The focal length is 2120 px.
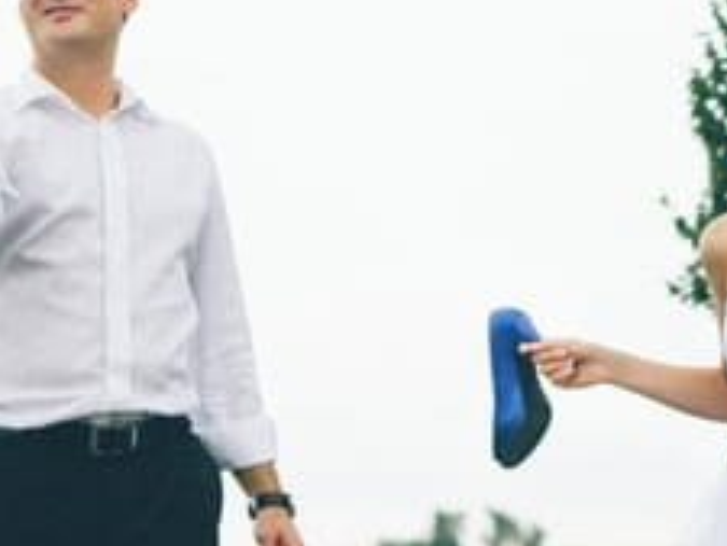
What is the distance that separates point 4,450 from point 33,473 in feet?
0.24

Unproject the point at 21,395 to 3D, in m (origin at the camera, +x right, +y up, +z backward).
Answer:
(-0.66, -0.24, -4.15)

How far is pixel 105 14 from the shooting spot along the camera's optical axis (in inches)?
176

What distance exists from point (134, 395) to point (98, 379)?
8 centimetres

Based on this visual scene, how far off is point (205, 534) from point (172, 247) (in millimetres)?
589

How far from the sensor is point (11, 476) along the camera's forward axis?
4.10m

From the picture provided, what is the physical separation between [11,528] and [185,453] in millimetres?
375

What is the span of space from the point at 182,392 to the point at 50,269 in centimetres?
36

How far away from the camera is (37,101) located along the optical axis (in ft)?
14.4

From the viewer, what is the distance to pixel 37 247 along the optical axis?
425cm

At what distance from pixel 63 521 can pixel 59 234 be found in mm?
577

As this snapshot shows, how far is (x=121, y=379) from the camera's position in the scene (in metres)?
4.16

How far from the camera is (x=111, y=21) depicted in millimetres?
4498

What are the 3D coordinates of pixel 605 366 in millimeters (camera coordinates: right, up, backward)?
(544, -211, -4749)

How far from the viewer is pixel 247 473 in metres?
4.52

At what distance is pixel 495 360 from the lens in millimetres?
4787

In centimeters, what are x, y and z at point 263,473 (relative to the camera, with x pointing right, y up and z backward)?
(-21, -42, -451)

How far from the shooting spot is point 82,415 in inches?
162
